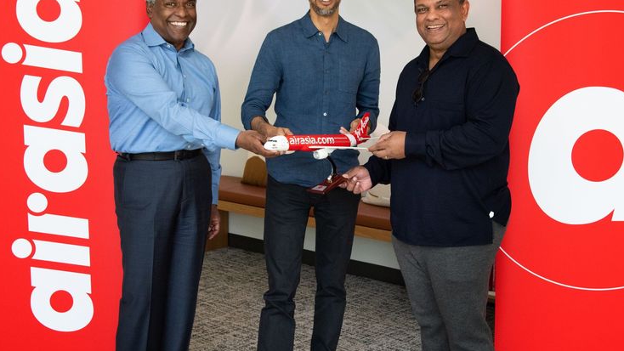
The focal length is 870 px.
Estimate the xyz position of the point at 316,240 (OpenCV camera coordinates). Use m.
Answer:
(0.02, 0.27, 3.55)

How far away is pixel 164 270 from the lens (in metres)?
3.33

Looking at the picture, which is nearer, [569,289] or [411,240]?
[411,240]

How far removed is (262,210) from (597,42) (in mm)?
3005

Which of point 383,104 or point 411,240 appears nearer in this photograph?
point 411,240

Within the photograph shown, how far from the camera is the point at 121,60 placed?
318 cm

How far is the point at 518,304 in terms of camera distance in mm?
3771

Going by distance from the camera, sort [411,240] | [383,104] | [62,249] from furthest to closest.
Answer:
1. [383,104]
2. [62,249]
3. [411,240]

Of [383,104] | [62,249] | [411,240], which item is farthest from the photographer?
[383,104]

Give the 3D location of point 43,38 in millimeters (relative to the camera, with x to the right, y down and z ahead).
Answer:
(-1048, -534, 3456)

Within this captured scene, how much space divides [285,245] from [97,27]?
44.8 inches

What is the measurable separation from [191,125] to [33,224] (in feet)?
3.01

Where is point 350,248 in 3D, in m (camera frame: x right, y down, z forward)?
(0.16, 0.30, 3.60)

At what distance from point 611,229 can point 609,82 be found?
63cm

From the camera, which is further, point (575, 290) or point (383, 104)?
point (383, 104)

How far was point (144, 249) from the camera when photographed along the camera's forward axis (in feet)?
10.7

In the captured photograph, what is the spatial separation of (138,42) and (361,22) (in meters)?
3.02

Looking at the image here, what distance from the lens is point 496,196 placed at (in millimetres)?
3031

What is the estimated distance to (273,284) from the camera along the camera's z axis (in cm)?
355

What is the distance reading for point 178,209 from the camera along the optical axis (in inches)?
130

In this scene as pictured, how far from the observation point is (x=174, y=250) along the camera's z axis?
3.36m

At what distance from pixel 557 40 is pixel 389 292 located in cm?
251

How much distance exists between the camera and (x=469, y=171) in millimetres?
2969
